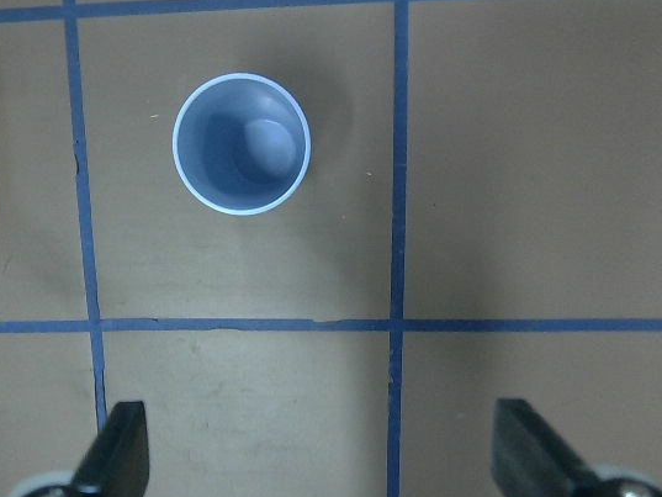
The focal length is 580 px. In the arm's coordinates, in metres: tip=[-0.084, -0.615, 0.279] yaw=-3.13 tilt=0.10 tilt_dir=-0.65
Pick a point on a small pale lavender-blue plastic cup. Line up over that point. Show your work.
Small pale lavender-blue plastic cup: at (241, 142)
Spot straight below the gripper: (330, 267)
Error right in the image ≈ -0.066 m
Error up in the image ≈ 0.095 m
Image right, in the arm's axes = (cos(yaw), sin(yaw)) = (cos(-3.13), sin(-3.13)) = (-1.000, -0.012)
Image up, in the arm's axes = (-sin(yaw), cos(yaw)) = (0.012, -1.000)
Move = error right × image right + error up × image up = -0.066 × (-1.000, -0.012) + 0.095 × (0.012, -1.000) = (0.067, -0.094) m
New position = tip + move = (-0.084, -0.615) + (0.067, -0.094) = (-0.017, -0.709) m
Distance to move = √(0.067² + (-0.094)²) = 0.115 m
Lined up already (within 0.02 m)? 0.115 ≥ 0.02, so no
